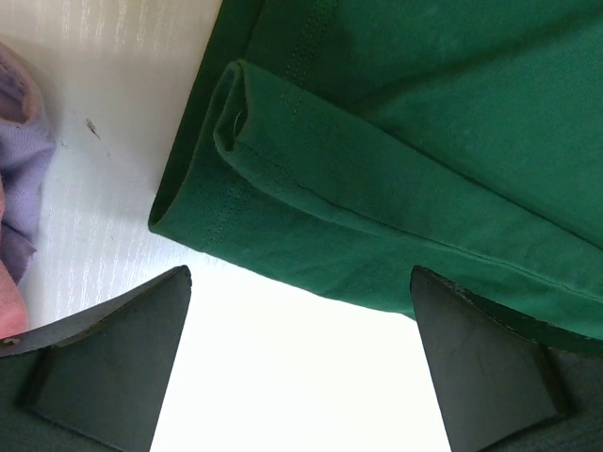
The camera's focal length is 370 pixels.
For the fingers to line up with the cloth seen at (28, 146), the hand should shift 9.2 cm to the left.
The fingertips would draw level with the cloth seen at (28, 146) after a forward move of 2.3 cm.
